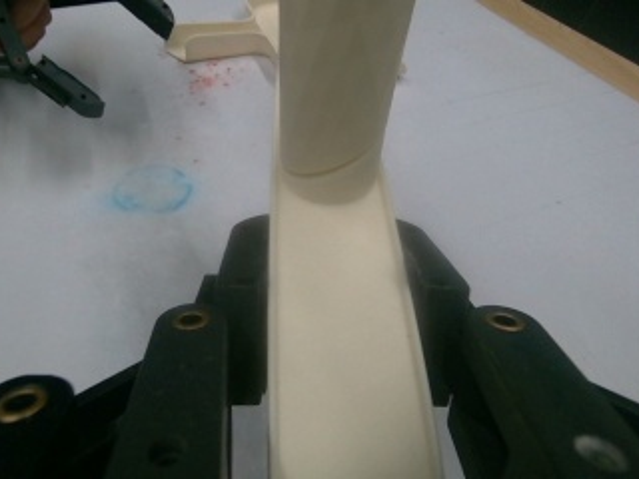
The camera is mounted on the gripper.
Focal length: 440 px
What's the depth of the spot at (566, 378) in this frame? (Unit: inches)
Approximately 2.4 inches.

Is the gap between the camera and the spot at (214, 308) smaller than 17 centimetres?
Yes.

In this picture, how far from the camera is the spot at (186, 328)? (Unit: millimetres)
70 millimetres or so.

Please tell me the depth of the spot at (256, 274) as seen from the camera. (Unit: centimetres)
About 8.3 centimetres from the camera.

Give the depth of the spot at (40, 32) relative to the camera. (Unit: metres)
0.264 metres from the camera.

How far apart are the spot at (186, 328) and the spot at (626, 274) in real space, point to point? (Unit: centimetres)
Around 26.2 centimetres.

